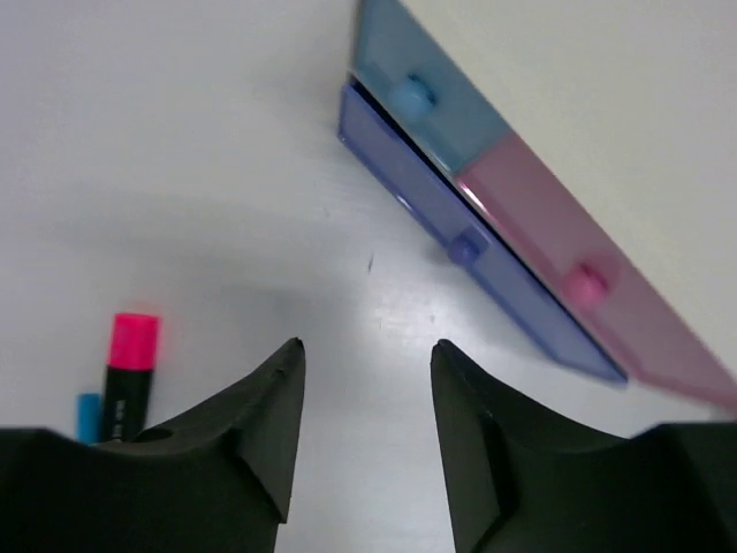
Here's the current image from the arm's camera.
| measured depth of the surface at (591, 401) | 0.330 m |
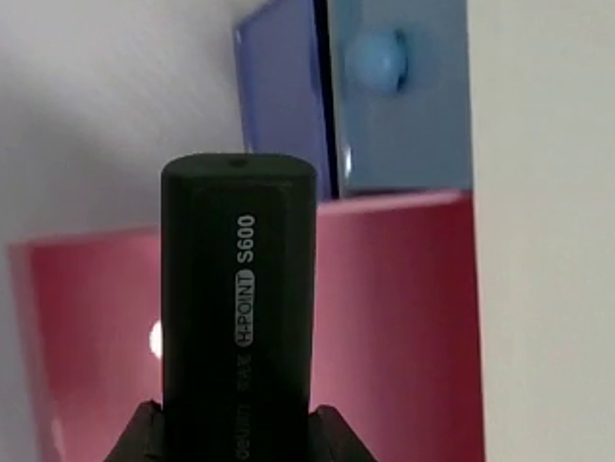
| measured depth of the surface at (8, 18) | 0.295 m |
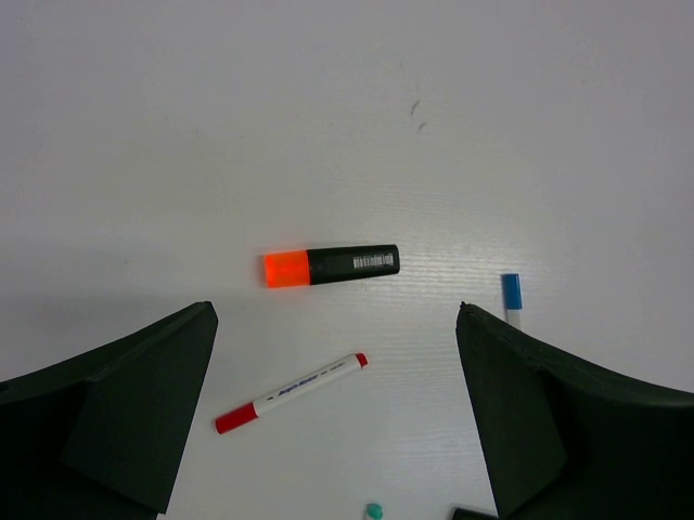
| measured depth of the surface at (91, 434) | 0.079 m |
